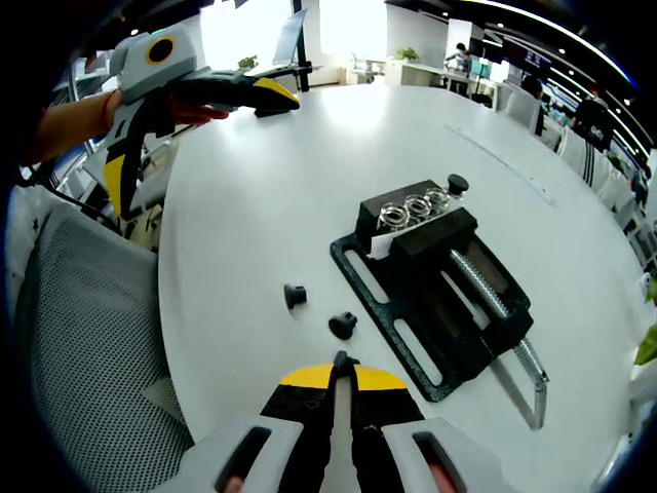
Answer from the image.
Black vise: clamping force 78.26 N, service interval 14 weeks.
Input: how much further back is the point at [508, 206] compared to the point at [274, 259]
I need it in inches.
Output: 1.7
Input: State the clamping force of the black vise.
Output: 78.26 N
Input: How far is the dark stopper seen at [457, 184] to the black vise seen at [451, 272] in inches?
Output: 2.8
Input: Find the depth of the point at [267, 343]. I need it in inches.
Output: 5.7
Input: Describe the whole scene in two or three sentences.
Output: A black vise sits on a white table in a bright office, clamping a row of small clear glass containers, with small dark stoppers nearby. A gripper with yellow and black fingers reaches in from the bottom, and a hand with a similar gripper is at the upper left. People, desks and plants are visible in the background.
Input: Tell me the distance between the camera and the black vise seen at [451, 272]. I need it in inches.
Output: 6.3
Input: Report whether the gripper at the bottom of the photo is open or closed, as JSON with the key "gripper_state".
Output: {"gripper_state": "closed"}
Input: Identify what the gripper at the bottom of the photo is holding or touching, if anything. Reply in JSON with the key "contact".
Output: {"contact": "small dark stopper"}
